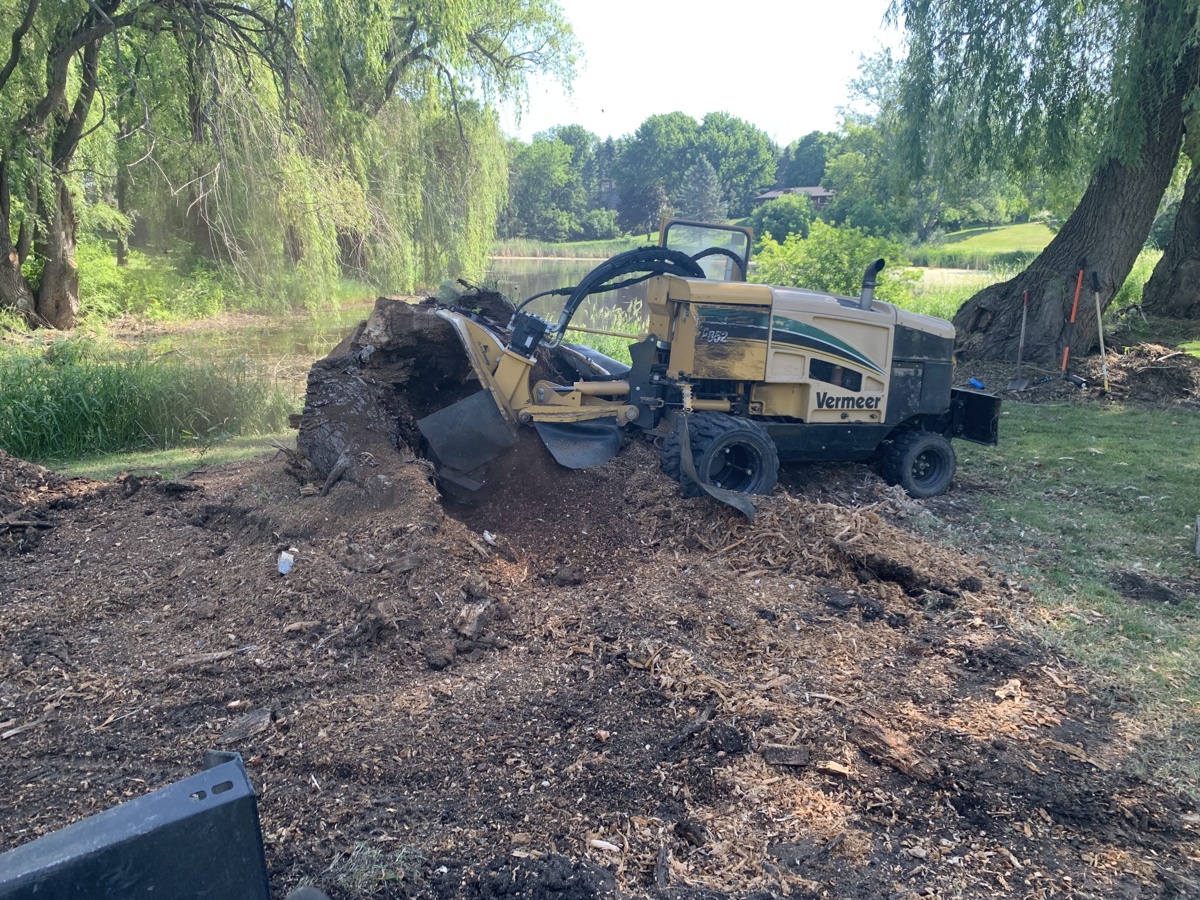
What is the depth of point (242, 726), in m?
3.79
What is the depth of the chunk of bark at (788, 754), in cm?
362.7
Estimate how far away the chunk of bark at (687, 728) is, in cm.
378.7
